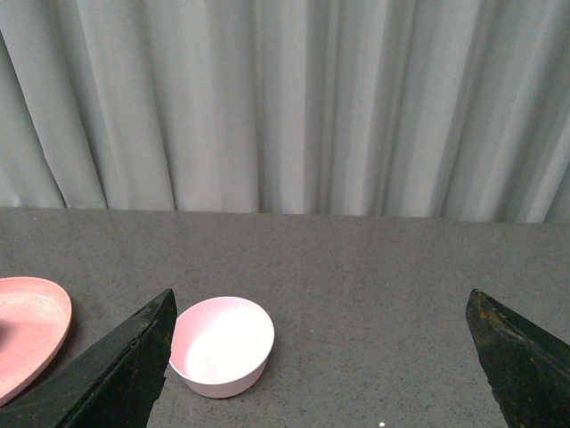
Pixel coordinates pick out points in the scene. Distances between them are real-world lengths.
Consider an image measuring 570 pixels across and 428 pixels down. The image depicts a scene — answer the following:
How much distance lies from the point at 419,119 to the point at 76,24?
60.3 cm

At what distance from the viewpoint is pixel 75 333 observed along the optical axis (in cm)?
45.8

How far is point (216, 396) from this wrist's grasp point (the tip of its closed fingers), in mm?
332

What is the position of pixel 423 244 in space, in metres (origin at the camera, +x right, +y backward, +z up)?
(0.247, -0.634, -0.047)

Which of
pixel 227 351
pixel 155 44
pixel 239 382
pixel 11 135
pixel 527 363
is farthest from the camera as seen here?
pixel 11 135

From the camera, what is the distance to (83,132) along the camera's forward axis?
66.3 centimetres

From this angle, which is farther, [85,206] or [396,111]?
[85,206]

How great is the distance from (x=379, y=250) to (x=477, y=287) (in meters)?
0.161

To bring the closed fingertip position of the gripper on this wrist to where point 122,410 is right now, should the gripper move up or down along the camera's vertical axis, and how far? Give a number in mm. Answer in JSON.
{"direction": "down", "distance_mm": 18}

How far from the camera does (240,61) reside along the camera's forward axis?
0.584 metres

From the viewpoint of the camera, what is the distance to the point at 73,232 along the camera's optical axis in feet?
2.183

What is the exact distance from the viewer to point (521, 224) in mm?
696

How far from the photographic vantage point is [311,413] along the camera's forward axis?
0.369 meters

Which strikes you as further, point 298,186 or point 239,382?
point 298,186

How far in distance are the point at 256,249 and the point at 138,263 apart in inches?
7.79

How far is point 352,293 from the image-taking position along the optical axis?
1.714 ft

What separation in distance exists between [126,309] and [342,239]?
37.2 centimetres

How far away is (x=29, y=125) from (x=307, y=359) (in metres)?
0.641

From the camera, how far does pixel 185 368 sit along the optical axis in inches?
16.16

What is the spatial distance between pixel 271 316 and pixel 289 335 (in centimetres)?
4.3

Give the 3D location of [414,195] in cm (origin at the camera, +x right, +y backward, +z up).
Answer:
(26.2, -71.9, 4.6)

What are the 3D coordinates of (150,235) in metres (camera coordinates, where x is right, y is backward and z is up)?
(-0.249, -0.655, -0.032)

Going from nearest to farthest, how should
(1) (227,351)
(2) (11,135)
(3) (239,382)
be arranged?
1. (3) (239,382)
2. (1) (227,351)
3. (2) (11,135)

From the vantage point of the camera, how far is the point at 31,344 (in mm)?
439

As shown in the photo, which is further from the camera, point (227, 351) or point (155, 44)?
point (155, 44)

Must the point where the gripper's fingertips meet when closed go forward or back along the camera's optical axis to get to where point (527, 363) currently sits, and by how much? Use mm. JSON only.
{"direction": "back", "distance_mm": 23}

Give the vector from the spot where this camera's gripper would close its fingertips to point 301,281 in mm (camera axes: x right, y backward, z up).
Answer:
(16, -446, -74)
